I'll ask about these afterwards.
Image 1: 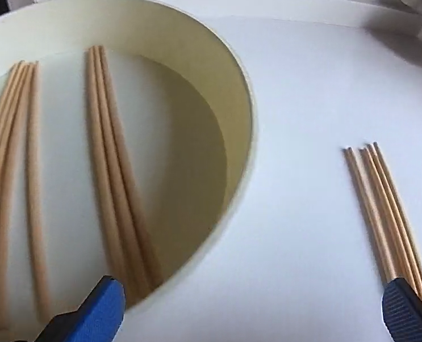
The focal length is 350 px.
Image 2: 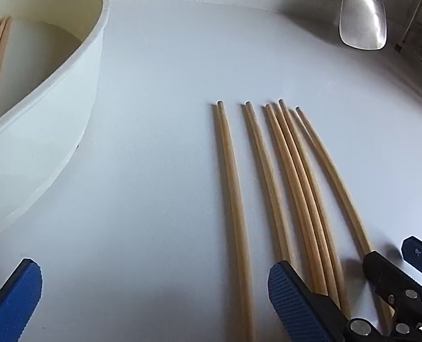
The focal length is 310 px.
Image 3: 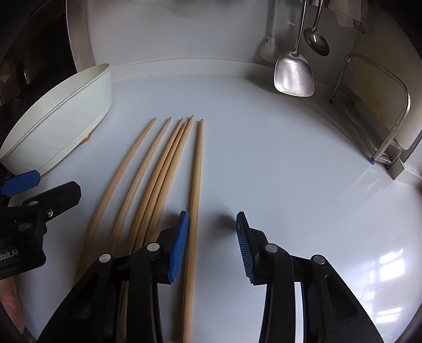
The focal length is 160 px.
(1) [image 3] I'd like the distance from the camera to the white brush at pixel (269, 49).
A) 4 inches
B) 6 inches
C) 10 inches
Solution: C
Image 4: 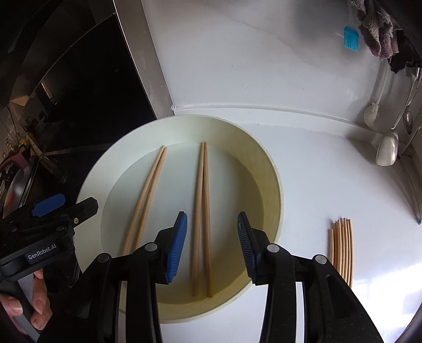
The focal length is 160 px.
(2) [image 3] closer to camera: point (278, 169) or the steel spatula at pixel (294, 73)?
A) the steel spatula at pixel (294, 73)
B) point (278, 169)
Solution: B
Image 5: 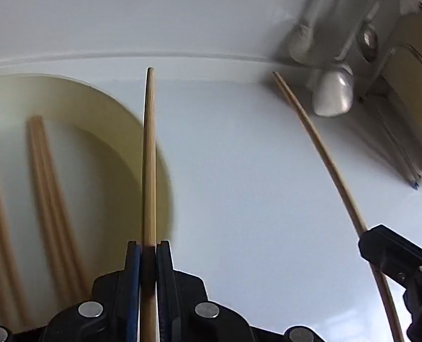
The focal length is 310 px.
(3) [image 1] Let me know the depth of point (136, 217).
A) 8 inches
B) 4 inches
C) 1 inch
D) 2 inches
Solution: A
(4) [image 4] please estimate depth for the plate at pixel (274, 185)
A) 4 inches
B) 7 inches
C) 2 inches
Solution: B
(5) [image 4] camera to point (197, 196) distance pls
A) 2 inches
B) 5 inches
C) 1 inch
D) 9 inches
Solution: D
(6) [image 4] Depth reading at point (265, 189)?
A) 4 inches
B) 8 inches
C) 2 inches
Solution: B
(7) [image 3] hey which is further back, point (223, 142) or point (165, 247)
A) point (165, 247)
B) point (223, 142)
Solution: B
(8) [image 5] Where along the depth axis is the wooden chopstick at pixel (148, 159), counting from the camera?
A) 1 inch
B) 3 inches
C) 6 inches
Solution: C
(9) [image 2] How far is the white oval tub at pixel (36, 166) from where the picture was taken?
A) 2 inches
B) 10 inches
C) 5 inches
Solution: C
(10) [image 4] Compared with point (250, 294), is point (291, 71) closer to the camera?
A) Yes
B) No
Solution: B
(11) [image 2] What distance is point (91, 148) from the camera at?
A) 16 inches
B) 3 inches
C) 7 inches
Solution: C
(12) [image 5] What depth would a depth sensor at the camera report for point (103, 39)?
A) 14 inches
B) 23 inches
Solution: A
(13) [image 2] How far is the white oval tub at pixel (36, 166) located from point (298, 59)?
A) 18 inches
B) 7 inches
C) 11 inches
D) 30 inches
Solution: C
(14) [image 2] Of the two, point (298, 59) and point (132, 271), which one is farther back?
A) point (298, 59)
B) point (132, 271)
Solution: A
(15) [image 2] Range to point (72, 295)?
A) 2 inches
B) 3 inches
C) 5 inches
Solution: C
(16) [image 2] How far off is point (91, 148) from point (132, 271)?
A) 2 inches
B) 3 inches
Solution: B
